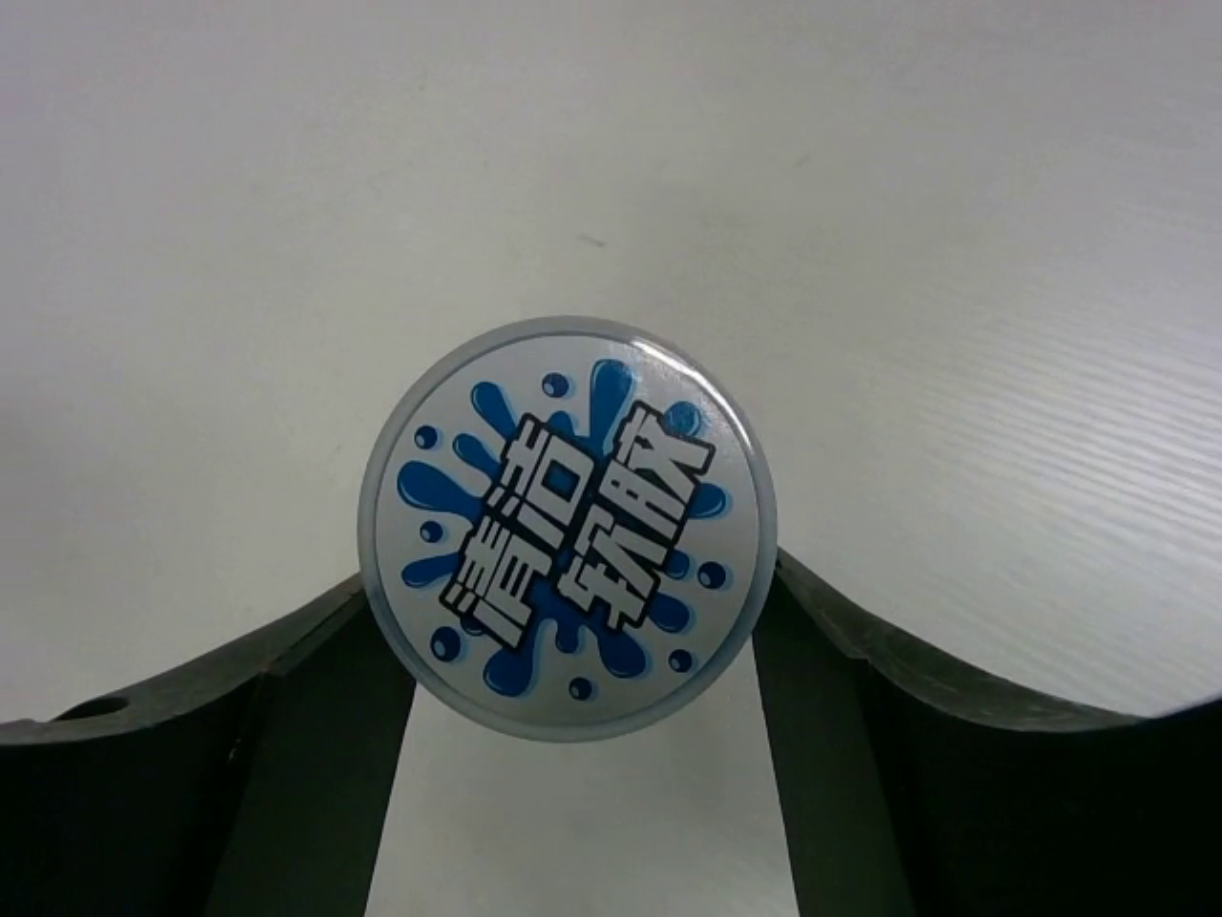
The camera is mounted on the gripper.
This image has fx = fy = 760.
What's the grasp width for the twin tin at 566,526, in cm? roughly 6.2 cm
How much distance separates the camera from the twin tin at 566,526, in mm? Its depth is about 112 mm.
